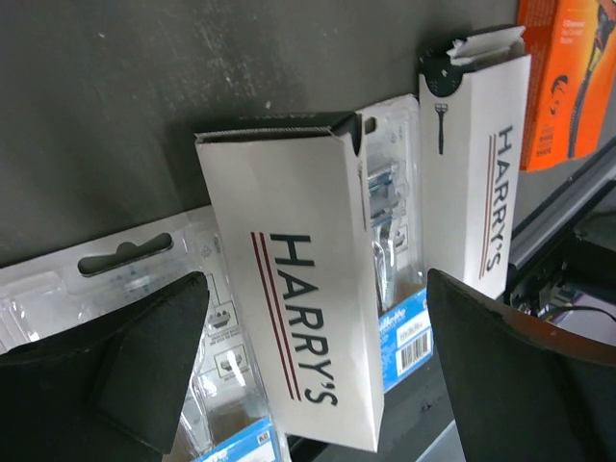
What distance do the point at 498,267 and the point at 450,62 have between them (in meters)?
0.143

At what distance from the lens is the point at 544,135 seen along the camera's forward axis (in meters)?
0.255

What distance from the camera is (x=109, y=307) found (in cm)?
15.5

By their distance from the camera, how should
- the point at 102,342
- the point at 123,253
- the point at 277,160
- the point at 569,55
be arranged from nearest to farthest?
the point at 102,342 → the point at 277,160 → the point at 123,253 → the point at 569,55

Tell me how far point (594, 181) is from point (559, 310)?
0.145m

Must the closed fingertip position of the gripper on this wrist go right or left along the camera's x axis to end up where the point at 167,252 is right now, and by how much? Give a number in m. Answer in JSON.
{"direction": "left", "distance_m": 0.063}

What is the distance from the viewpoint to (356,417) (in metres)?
0.181

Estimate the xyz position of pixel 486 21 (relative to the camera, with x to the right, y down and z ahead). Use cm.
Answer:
(10.5, -12.7, 22.4)

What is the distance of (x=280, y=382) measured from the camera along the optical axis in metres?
0.184

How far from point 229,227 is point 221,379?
0.313ft

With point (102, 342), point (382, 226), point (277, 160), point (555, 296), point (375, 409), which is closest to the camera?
point (102, 342)

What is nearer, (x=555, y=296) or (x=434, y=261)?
(x=434, y=261)

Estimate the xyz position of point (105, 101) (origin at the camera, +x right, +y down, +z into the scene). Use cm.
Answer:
(-7.4, -4.7, 13.3)

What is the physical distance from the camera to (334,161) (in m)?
0.123

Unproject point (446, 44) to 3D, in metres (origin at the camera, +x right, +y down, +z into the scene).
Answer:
(0.068, -0.096, 0.192)

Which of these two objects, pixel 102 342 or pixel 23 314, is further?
pixel 23 314

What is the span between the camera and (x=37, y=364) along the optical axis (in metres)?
0.060

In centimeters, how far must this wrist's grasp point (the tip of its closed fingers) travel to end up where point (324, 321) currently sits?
2.0

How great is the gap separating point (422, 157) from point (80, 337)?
0.198 m

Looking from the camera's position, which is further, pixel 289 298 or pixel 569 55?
pixel 569 55

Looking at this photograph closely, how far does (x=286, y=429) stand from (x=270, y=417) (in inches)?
0.43

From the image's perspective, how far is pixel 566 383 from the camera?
65mm

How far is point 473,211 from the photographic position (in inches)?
8.53

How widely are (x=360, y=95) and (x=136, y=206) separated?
12.0 centimetres

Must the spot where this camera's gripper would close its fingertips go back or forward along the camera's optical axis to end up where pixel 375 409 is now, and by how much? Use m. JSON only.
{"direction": "forward", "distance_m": 0.032}

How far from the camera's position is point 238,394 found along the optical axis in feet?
0.678

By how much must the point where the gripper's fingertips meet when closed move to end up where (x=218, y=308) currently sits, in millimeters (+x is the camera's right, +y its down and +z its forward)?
(-47, 18, 34)
